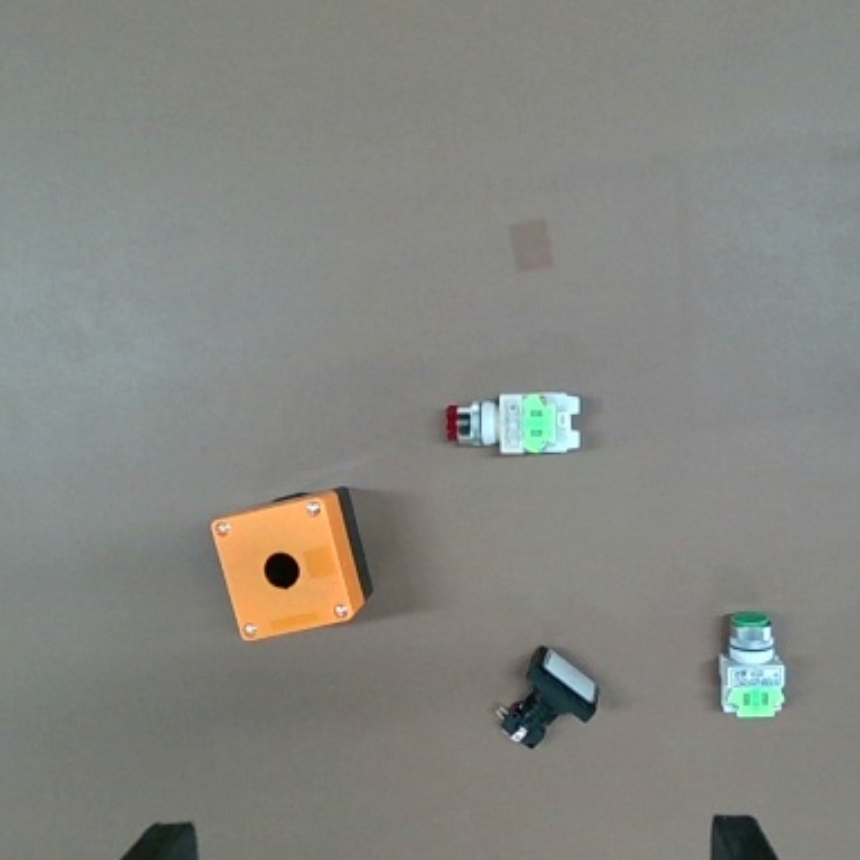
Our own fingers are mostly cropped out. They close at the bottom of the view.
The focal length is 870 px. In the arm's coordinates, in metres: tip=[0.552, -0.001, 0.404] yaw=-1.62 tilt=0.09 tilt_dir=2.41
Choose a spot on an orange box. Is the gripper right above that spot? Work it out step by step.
Orange box: pixel (292, 554)
Where the gripper would land: (534, 504)
Error right in the image ≈ -0.141 m
Error up in the image ≈ -0.018 m
Image right, in the arm's axes = (cos(yaw), sin(yaw)) = (cos(-1.62), sin(-1.62)) = (-0.049, -0.999)
Image up, in the arm's axes = (-sin(yaw), cos(yaw)) = (0.999, -0.049)
Move = error right * image right + error up * image up = -0.141 * (-0.049, -0.999) + (-0.018) * (0.999, -0.049) = (-0.011, 0.142) m
New position = tip + move = (0.552, -0.001) + (-0.011, 0.142) = (0.541, 0.141) m
Distance to move = sqrt((-0.011)^2 + 0.142^2) = 0.142 m
Lined up (within 0.02 m)? 0.142 >= 0.02, so no
